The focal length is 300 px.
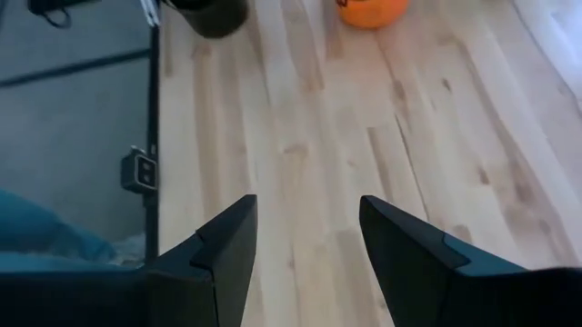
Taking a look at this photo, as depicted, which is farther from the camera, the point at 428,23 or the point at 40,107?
the point at 40,107

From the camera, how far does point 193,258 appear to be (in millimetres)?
63

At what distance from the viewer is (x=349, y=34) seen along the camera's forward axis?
483 mm

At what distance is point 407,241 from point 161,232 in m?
0.414

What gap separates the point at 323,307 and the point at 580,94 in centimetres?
44.1

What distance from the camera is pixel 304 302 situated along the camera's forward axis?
0.362 m

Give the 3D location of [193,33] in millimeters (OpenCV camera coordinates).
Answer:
(-176, -237, 538)

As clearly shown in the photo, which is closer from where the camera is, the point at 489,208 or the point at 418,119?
the point at 489,208

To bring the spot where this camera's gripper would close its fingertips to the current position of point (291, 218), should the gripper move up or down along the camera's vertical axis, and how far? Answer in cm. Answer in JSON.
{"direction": "down", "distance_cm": 5.7}

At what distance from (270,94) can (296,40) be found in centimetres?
10.9

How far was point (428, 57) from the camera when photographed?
447 millimetres

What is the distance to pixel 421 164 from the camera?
39.5cm

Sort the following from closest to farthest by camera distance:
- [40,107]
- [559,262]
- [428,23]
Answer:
[559,262], [428,23], [40,107]

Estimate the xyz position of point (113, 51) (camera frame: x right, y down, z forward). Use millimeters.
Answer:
(-932, -589, 1550)

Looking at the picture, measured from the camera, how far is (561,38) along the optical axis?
0.423m

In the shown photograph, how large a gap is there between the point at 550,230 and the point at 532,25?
0.304 meters

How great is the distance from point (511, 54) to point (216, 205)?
1.579 feet

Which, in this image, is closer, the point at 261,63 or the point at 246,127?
the point at 246,127

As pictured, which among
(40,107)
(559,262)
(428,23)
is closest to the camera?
(559,262)

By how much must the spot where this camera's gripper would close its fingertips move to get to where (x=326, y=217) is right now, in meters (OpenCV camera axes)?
(0.038, 0.054, 0.283)

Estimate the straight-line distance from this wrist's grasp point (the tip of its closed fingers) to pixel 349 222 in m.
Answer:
0.290

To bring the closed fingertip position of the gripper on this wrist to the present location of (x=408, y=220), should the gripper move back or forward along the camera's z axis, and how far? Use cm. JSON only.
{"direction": "back", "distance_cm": 2.6}

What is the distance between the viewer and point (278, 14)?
52.2 centimetres

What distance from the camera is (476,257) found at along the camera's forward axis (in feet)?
0.205

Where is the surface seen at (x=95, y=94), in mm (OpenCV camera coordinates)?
(-980, -342, 1478)

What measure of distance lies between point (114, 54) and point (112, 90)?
0.222 metres

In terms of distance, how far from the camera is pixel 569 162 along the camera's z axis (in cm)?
36.7
